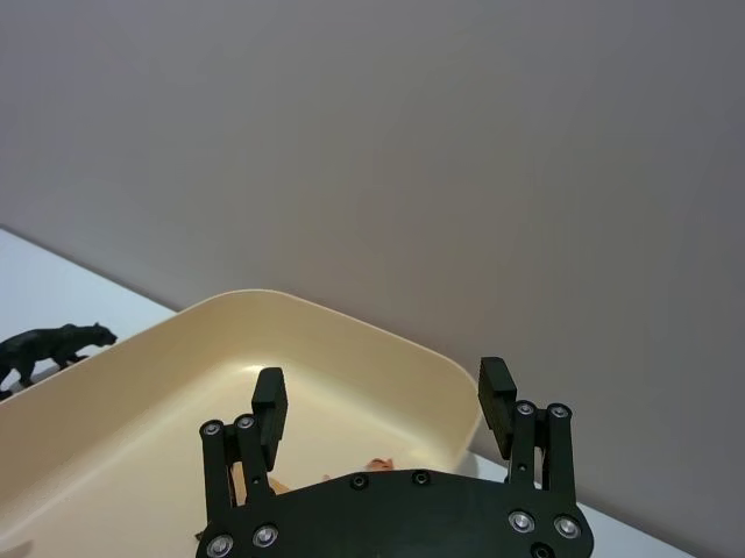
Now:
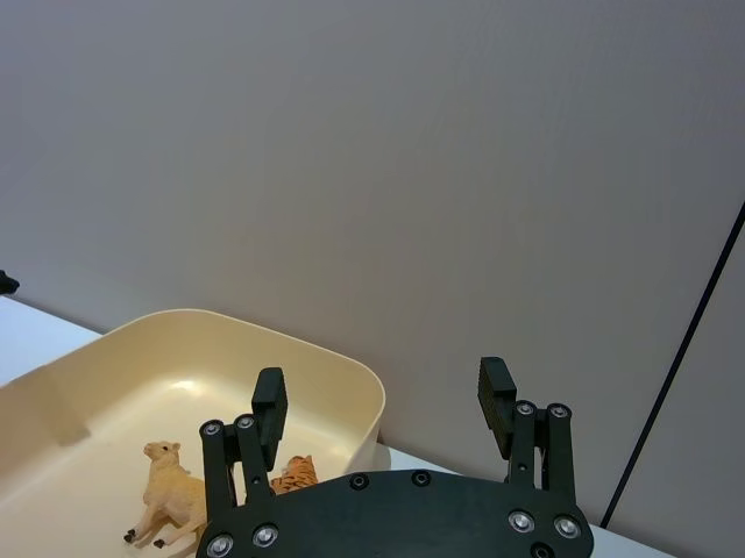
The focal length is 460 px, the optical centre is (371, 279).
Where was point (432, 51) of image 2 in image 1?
out of view
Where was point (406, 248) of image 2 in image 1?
[513, 226]
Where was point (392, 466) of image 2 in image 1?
[479, 473]
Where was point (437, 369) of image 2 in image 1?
[539, 368]
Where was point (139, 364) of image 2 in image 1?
[208, 346]
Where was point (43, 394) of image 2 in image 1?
[114, 375]
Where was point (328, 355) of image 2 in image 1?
[411, 346]
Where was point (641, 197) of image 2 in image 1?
out of view
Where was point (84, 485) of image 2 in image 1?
[154, 471]
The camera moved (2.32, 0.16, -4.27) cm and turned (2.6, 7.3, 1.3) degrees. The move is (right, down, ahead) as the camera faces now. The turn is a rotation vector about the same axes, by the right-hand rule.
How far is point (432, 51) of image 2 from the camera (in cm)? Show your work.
Same point in image 1: out of view, so can't triangulate
Estimated depth: about 26.3 cm
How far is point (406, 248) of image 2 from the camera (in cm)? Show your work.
Same point in image 1: (513, 226)
Lens distortion: small
With the camera's turn undone = (513, 226) rotated by (-2.6, -7.3, -1.3) degrees = (450, 246)
Parallax in x = 450 - 406 = 44 px
Pixels from centre = 450 - 371 = 79 px
Depth = (focal length * move right - pixels from centre * move ahead) / parallax = (460 * 2.32 - 79 * (-4.27)) / 44 = (1067.2 - (-337.33)) / 44 = 1404.53 / 44 = 31.9 cm
